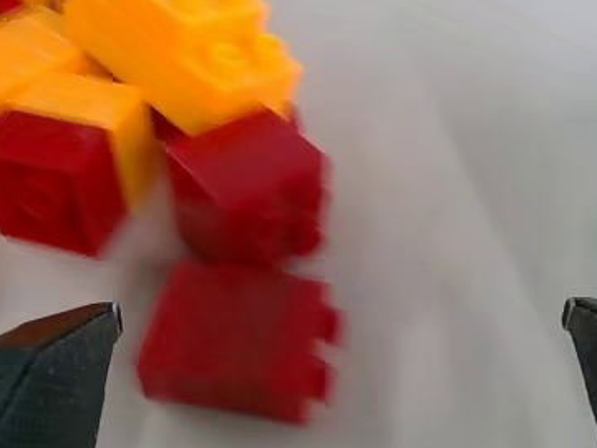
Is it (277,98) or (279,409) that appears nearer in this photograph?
(279,409)

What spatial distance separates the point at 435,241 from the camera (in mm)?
179

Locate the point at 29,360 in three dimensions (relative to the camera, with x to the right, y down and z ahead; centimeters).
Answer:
(-3.0, 1.5, 7.2)

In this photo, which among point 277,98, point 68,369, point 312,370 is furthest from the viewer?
point 277,98

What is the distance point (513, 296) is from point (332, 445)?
6.3 centimetres

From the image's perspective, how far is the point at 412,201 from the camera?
7.45 inches

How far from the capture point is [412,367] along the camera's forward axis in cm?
15.0

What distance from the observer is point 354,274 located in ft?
0.559

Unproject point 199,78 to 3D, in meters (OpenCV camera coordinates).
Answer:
(-0.024, -0.035, 0.164)

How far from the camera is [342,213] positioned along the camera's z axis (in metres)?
0.186

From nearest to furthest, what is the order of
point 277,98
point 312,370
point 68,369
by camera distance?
1. point 68,369
2. point 312,370
3. point 277,98

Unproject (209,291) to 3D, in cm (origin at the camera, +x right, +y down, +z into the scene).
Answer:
(-2.0, 1.5, 14.6)

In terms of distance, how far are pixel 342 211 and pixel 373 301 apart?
0.108 feet

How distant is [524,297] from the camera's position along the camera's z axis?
165mm

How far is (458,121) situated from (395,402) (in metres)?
0.106

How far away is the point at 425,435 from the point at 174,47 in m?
0.108

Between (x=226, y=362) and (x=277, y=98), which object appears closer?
(x=226, y=362)

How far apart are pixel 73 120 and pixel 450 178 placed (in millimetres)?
106

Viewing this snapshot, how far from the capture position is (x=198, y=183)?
0.498 feet

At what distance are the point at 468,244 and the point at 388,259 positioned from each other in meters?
0.023

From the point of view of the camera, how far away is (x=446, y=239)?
179mm

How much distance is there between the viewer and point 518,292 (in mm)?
166

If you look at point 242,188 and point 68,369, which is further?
point 242,188
